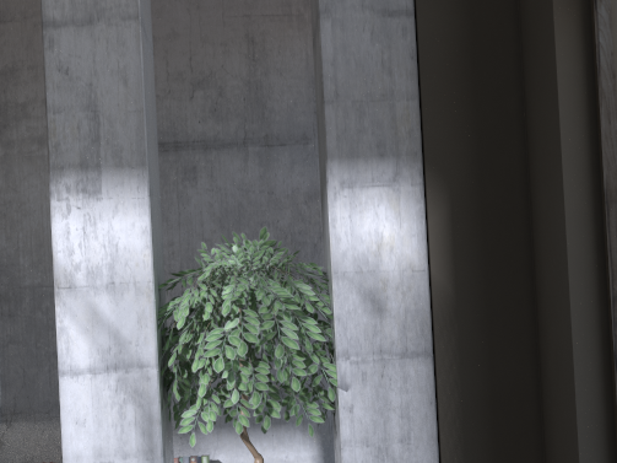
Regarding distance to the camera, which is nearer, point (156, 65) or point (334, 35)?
point (334, 35)

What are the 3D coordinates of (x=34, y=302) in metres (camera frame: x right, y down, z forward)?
(-1.97, 0.52, 7.81)

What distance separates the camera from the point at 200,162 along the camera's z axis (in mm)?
7993

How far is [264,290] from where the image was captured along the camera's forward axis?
175 inches

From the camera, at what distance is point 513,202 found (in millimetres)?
4565

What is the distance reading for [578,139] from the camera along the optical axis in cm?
409

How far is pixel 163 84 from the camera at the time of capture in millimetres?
8057

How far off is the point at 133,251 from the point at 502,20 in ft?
6.02

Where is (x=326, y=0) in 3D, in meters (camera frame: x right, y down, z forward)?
(0.08, -0.96, 4.65)

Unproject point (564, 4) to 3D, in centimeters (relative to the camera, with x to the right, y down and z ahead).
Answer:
(97, -85, 416)

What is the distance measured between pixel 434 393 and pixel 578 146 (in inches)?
45.8

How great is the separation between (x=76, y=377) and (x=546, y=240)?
1.99 m

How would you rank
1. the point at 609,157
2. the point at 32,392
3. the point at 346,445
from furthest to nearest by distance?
1. the point at 32,392
2. the point at 346,445
3. the point at 609,157

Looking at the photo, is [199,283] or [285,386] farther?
[285,386]

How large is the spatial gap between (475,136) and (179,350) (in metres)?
1.54

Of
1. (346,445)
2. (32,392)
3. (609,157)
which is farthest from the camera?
(32,392)

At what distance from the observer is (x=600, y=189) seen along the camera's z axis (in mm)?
4074

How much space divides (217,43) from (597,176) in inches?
179

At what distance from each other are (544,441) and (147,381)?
1.67 meters

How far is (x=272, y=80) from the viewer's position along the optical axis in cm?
809

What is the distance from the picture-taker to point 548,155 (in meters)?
4.25

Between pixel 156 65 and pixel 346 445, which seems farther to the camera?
pixel 156 65

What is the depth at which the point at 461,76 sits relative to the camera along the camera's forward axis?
15.2ft
